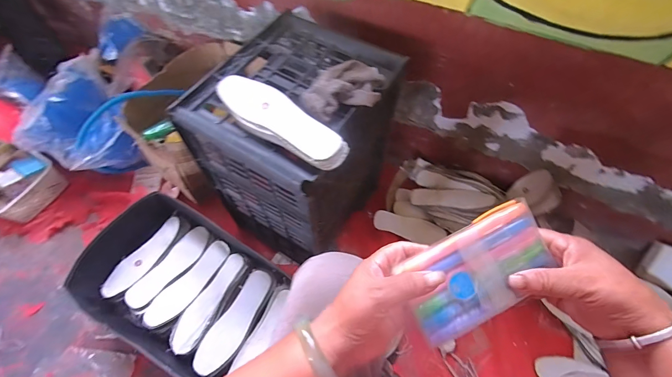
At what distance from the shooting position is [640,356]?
0.843 ft

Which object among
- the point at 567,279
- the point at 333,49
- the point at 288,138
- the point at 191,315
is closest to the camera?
the point at 567,279

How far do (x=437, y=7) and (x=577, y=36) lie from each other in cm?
24.8

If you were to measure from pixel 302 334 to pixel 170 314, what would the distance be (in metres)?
0.56

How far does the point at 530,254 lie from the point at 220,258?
0.67 metres

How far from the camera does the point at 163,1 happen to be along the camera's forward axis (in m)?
0.94

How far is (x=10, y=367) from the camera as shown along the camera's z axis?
0.75 m

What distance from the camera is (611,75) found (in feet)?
1.93

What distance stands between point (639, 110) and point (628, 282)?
54.0 cm

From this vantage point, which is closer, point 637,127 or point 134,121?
point 637,127

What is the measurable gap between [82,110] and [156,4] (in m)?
0.39

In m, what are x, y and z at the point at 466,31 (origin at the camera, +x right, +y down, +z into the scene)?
(0.257, -0.309, 0.633)

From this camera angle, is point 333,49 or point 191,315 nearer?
point 333,49

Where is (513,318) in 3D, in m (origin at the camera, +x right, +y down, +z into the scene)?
(0.442, 0.322, 0.799)

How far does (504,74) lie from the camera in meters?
0.67

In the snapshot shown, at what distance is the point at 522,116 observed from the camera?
0.73m

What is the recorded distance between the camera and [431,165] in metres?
0.96

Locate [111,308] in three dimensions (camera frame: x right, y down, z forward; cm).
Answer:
(-50.2, 26.8, 71.9)

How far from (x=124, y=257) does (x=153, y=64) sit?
1.982 ft

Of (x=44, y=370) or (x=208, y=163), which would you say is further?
(x=44, y=370)

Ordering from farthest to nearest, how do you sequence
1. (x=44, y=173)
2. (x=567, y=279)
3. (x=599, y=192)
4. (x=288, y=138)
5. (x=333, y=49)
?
1. (x=44, y=173)
2. (x=599, y=192)
3. (x=333, y=49)
4. (x=288, y=138)
5. (x=567, y=279)

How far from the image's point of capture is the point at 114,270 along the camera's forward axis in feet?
2.50

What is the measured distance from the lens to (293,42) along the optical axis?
627 mm
